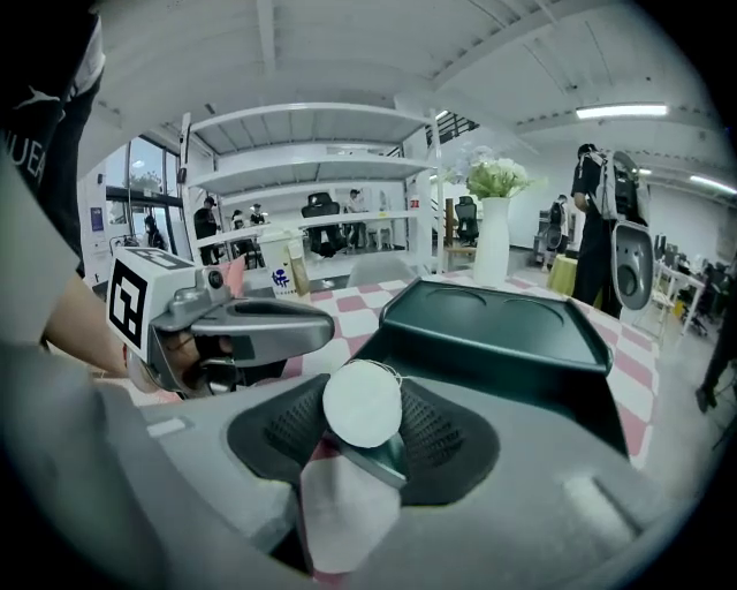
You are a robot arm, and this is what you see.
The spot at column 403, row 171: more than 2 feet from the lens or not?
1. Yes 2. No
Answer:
1. Yes
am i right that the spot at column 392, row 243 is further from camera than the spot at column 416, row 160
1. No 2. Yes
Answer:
2. Yes
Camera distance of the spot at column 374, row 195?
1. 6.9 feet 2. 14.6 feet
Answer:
2. 14.6 feet
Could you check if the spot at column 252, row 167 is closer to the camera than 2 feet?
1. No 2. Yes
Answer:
1. No
